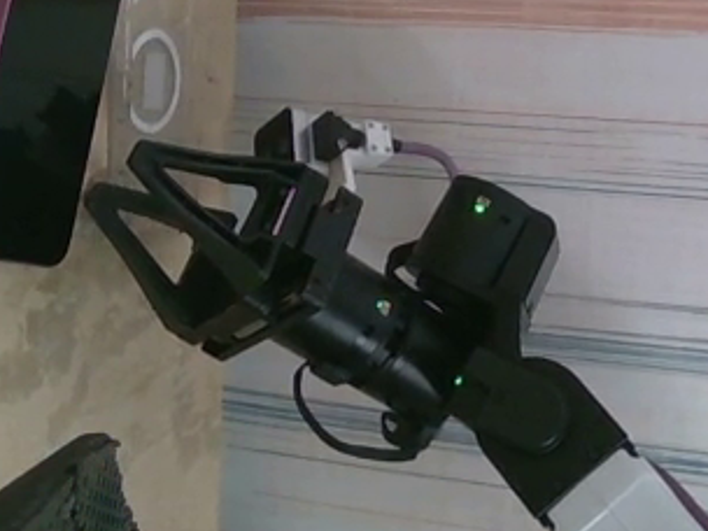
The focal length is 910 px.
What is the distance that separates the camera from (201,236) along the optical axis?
0.401 m

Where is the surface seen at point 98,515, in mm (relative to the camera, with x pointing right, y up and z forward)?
(-24, -24, 93)

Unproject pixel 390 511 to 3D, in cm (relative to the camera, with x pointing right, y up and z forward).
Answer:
(2.8, -17.4, 67.7)

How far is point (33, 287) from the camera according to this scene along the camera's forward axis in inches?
16.55

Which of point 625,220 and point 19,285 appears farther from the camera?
point 625,220

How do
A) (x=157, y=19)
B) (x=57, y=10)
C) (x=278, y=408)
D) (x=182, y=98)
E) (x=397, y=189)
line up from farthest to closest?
(x=278, y=408) > (x=397, y=189) > (x=182, y=98) > (x=157, y=19) > (x=57, y=10)

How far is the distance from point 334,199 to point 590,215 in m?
0.229

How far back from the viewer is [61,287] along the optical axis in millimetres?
439

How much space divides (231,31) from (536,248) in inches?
9.34

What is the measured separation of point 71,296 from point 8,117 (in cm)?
10.2

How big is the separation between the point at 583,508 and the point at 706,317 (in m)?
0.220

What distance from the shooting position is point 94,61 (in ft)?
1.393

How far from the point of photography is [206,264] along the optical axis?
0.446 meters

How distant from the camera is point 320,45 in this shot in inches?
24.70

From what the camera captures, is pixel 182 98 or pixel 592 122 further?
pixel 592 122

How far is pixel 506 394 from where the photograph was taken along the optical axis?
436mm

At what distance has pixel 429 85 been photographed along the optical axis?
0.610 m

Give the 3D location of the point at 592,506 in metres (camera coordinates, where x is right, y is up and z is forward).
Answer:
(0.109, -0.109, 0.420)

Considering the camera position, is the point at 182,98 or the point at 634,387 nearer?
the point at 182,98

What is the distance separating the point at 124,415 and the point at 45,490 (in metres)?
0.437

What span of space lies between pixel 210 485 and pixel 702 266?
0.351 m

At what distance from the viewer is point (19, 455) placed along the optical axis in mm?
428

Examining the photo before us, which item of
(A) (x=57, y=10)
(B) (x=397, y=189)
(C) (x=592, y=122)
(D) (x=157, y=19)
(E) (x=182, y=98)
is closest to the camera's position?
(A) (x=57, y=10)
